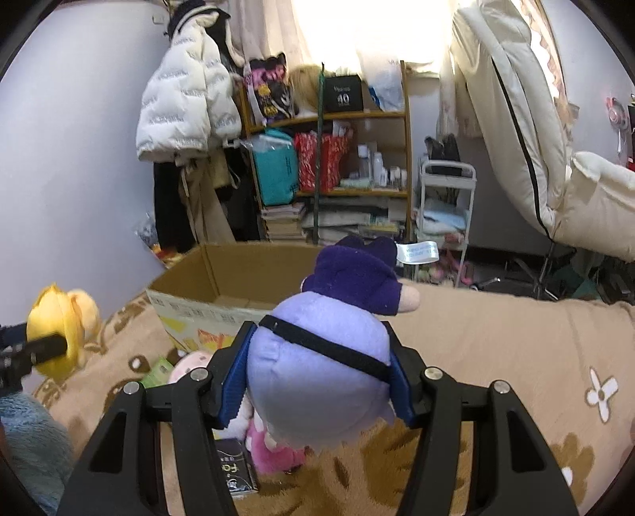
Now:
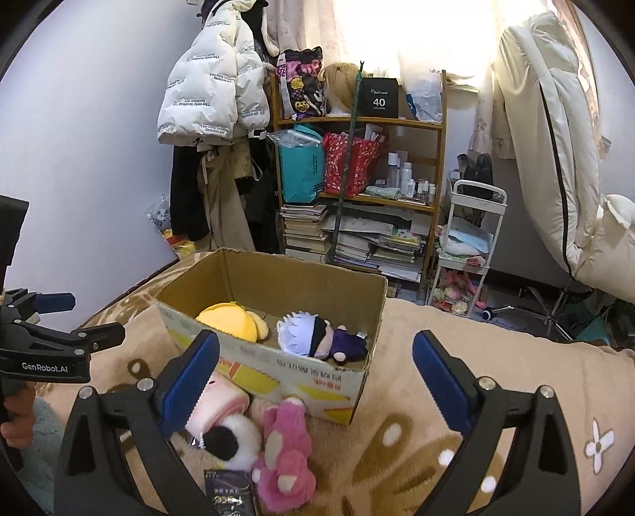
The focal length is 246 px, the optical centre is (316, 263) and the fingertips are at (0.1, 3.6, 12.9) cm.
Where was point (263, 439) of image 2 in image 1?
[253, 406]
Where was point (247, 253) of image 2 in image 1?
[228, 246]
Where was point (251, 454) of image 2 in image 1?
[241, 419]
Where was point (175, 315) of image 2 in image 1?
[164, 299]
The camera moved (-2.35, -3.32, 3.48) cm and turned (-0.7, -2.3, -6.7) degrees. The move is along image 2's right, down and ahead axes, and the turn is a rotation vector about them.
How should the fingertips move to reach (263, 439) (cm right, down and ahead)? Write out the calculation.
Same point in image 1: (253, 406)
Lens distortion: too large to triangulate
Depth by eye ≈ 19.2 cm
Right of the camera ≈ -5.2 cm
Down from the camera ≈ 17.3 cm
Offset = (right, down, depth) - fingertips = (-5.2, 17.3, 19.2) - (0.1, 3.6, 12.9) = (-5.3, 13.7, 6.3) cm
Would the fingertips close on that exact spot? no
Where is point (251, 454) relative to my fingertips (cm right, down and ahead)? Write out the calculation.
Same point in image 1: (241, 419)
Lens distortion: too large to triangulate
Depth by eye ≈ 16.8 cm
Right of the camera ≈ -6.0 cm
Down from the camera ≈ 17.5 cm
Offset = (right, down, depth) - fingertips = (-6.0, 17.5, 16.8) - (0.1, 3.6, 12.9) = (-6.1, 13.9, 3.9) cm
Would the fingertips close on that exact spot? no
